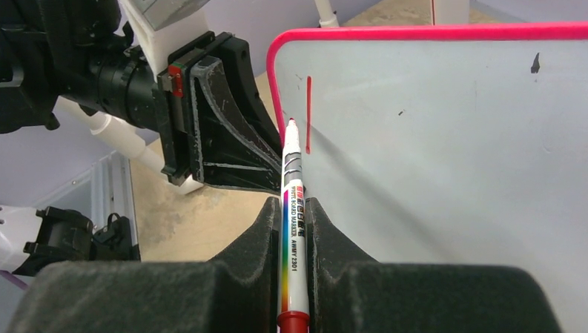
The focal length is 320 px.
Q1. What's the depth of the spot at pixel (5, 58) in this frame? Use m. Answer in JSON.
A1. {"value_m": 0.216}

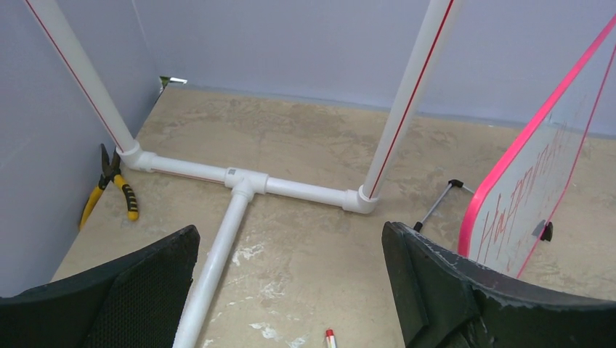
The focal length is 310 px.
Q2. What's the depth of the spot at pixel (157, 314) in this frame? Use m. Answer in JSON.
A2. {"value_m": 0.096}

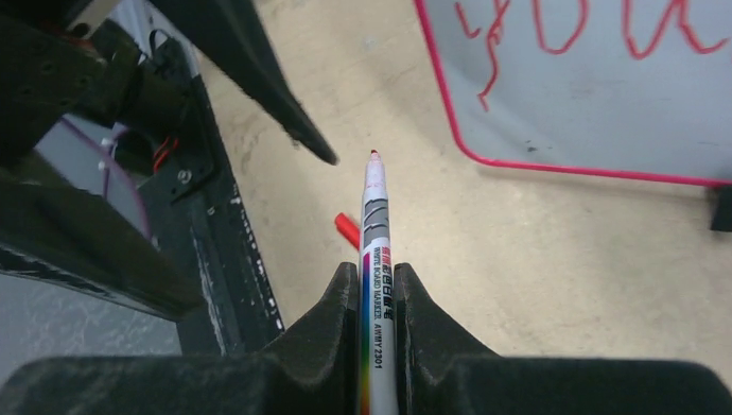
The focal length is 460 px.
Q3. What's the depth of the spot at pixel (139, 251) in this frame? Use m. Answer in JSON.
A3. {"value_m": 0.150}

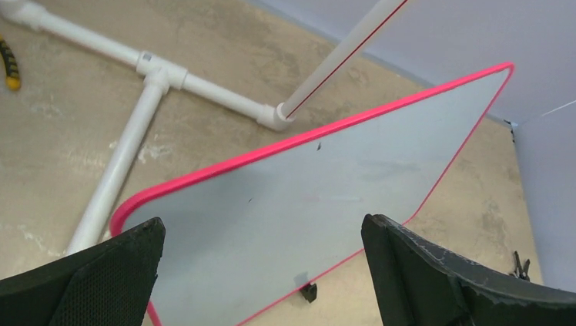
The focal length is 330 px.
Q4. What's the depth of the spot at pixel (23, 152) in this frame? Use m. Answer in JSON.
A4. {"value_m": 0.381}

